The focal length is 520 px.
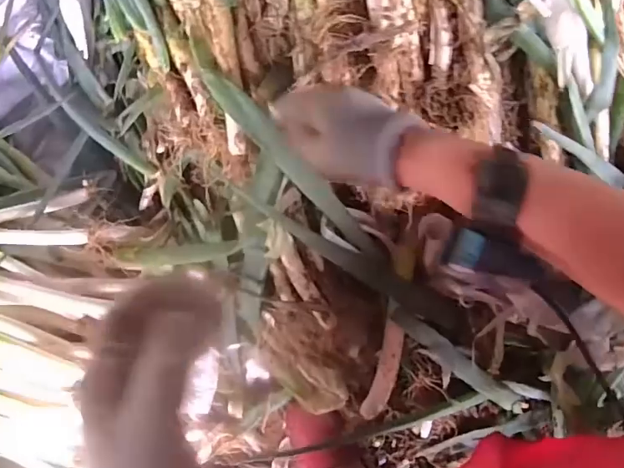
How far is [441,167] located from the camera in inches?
13.91

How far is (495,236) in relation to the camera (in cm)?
34.6

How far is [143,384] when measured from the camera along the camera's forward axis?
221mm

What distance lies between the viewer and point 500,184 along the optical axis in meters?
0.335

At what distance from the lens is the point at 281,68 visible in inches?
22.89

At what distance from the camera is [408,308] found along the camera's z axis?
62.7 centimetres

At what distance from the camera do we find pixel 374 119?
392 mm

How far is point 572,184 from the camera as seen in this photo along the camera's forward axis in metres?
0.316

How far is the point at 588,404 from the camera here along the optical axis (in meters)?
0.599
